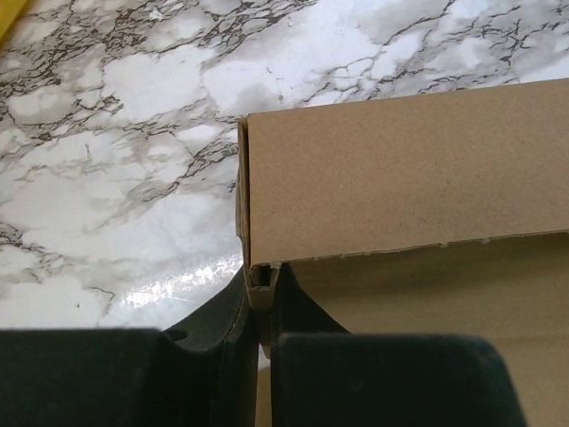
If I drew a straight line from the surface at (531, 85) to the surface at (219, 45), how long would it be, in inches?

6.3 inches.

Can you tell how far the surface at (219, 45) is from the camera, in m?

0.207 meters.

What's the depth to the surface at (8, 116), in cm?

21.1 centimeters.

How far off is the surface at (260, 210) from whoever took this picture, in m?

0.086 meters.

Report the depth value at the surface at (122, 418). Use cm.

3.2 centimeters.

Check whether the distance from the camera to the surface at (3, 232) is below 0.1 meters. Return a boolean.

False

